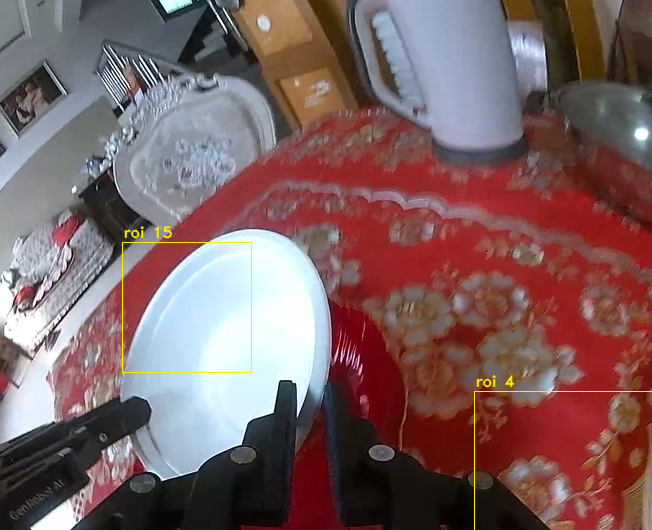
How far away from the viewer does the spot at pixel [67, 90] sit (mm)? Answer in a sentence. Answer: Measured from the camera, the spot at pixel [67, 90] is 2688 mm away.
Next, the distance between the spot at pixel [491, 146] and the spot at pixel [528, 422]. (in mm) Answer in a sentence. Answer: The distance from the spot at pixel [491, 146] to the spot at pixel [528, 422] is 319 mm.
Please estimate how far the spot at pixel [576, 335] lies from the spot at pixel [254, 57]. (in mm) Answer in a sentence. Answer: Between the spot at pixel [576, 335] and the spot at pixel [254, 57], the distance is 4018 mm.
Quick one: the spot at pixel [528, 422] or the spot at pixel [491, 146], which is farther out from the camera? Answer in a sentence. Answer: Comparing how far the spot at pixel [491, 146] and the spot at pixel [528, 422] are from the camera, the farther is the spot at pixel [491, 146].
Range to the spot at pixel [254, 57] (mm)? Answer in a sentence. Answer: The estimated depth of the spot at pixel [254, 57] from the camera is 3193 mm.
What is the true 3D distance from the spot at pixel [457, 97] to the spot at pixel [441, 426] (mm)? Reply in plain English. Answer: Straight-line distance, the spot at pixel [457, 97] to the spot at pixel [441, 426]: 343 mm.
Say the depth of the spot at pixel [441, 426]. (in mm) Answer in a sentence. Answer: Relative to the camera, the spot at pixel [441, 426] sits at a depth of 179 mm.
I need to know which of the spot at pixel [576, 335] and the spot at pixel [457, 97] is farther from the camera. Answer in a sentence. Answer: Of the spot at pixel [576, 335] and the spot at pixel [457, 97], the more distant from the viewpoint is the spot at pixel [457, 97].
